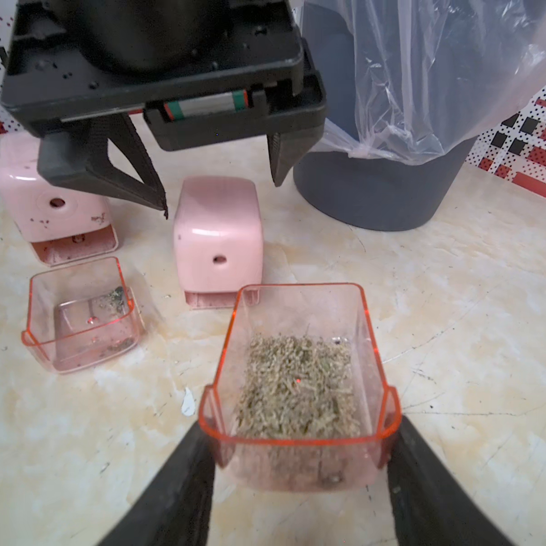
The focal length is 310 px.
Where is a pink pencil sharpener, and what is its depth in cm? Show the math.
Pixel: (217, 222)
Edge pixels: (173, 243), (262, 239)
Apparent size = √((262 − 173)² + (243 − 239)²) = 89 px
Physical size ≈ 5.4 cm
Depth = focal length × physical size ÷ apparent size = 310 × 5.4 ÷ 89 = 18.8 cm
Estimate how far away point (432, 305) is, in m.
0.276
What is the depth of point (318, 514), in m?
0.157
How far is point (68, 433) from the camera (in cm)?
16.7
